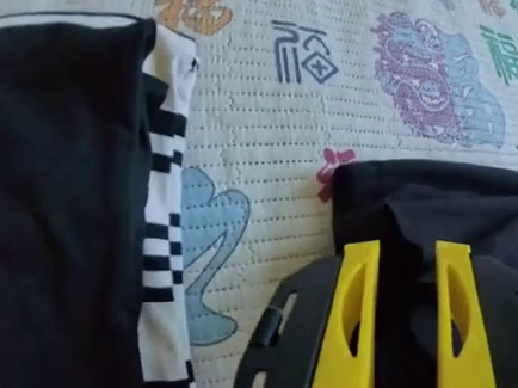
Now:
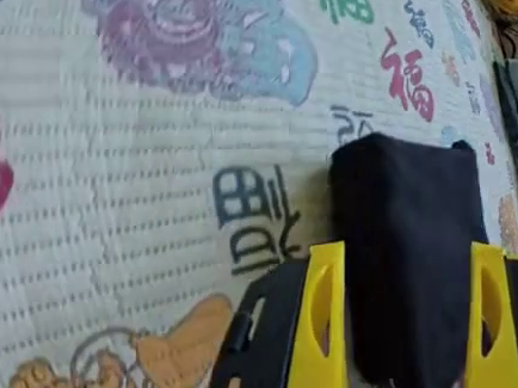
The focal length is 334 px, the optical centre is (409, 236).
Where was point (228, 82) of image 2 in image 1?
[465, 136]
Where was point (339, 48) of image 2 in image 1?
[513, 104]
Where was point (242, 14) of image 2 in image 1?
[461, 89]
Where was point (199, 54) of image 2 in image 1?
[447, 118]
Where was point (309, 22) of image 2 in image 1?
[494, 88]
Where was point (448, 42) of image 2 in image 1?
out of view
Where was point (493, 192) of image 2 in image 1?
out of view
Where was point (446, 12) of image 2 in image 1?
out of view
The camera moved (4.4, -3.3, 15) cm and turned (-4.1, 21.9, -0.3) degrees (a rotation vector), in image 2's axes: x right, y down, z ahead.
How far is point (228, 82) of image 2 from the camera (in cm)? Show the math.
In image 1: (465, 136)
Lens distortion: too large to triangulate
Depth ≈ 18.1 cm
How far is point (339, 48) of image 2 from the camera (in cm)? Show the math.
In image 1: (513, 104)
Lens distortion: too large to triangulate
Depth ≈ 28.1 cm
